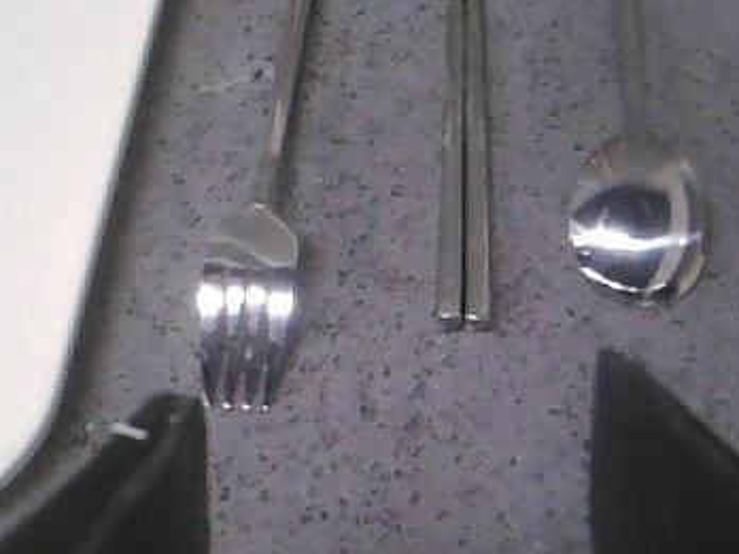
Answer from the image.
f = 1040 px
Need the closer of the spot at pixel (x=62, y=529) and the spot at pixel (x=391, y=130) to the camera.
the spot at pixel (x=62, y=529)
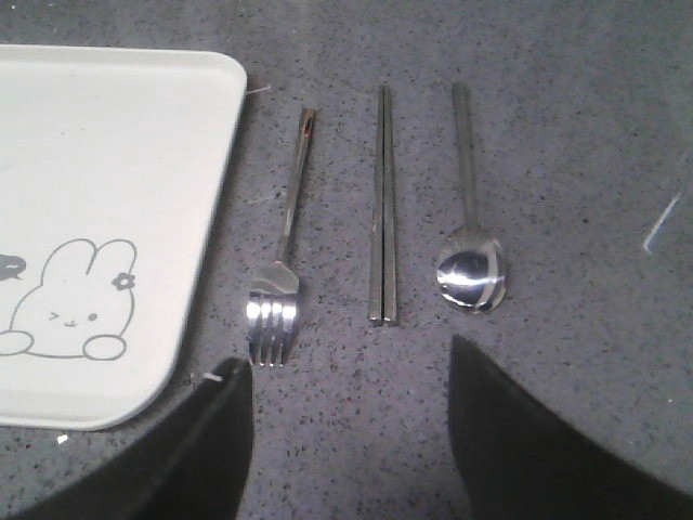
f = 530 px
Need the closer of the spot at pixel (x=123, y=501) and the spot at pixel (x=448, y=196) to the camera.
the spot at pixel (x=123, y=501)
